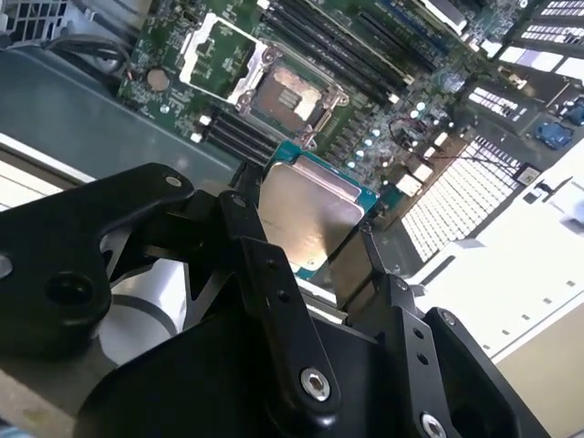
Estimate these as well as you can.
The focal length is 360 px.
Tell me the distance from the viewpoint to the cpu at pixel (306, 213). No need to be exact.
Around 0.14 meters
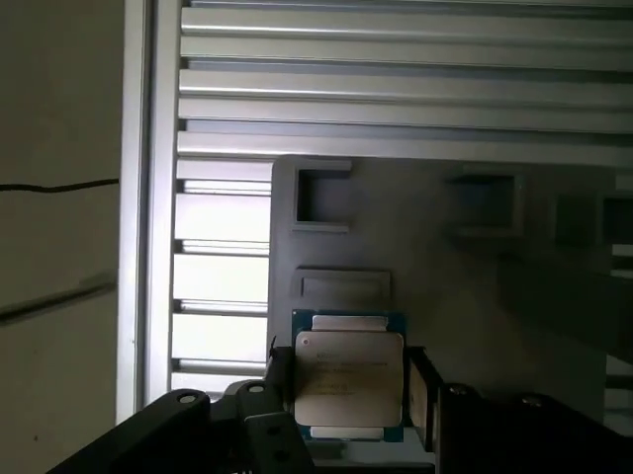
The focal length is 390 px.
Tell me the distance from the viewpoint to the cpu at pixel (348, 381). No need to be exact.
Around 0.15 meters
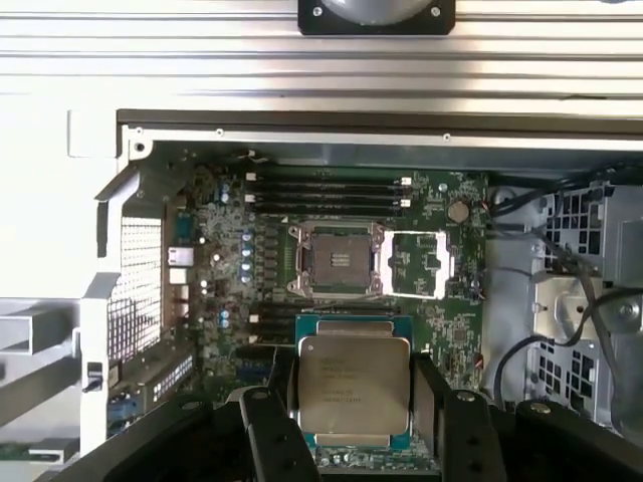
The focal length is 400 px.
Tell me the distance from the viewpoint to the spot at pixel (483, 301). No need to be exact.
Around 0.41 meters
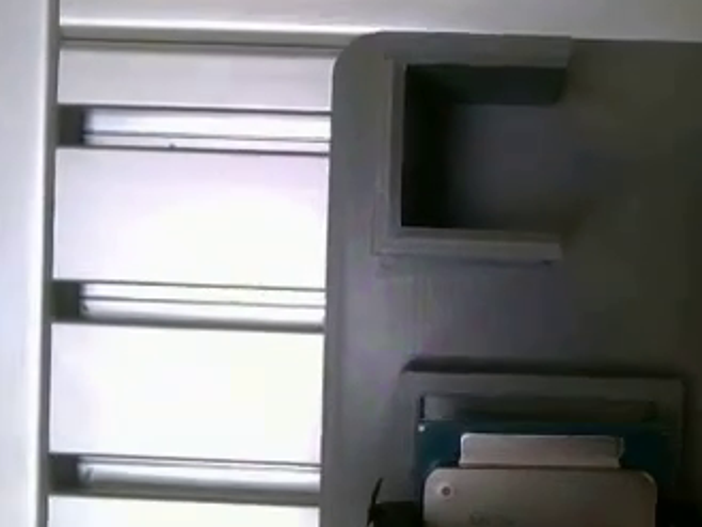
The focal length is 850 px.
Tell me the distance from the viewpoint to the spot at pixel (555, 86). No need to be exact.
Around 0.16 meters
